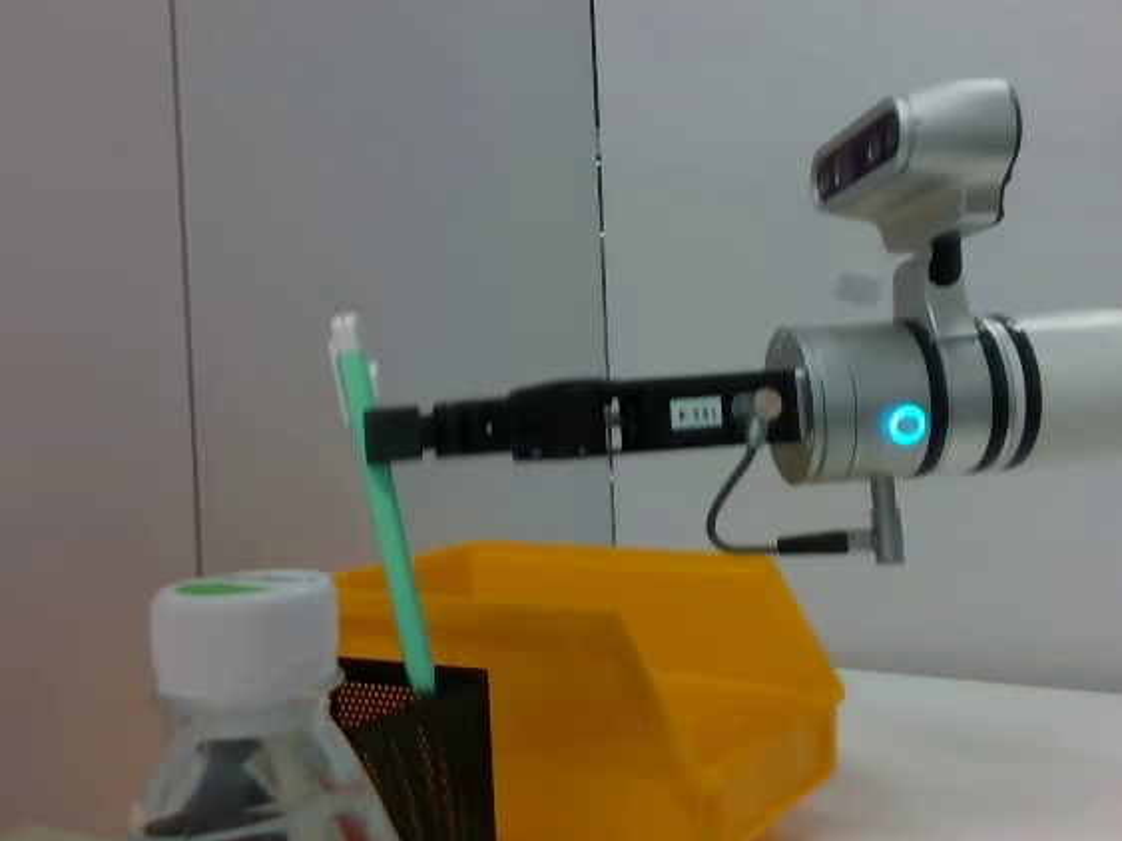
**To tow the bottle cap at (236, 638) closer to the centre of the photo, which side of it should the rope be tied to, left or right?**
right

**Of the right or left border of the picture, which does the bottle cap at (236, 638) sit away from?**
right

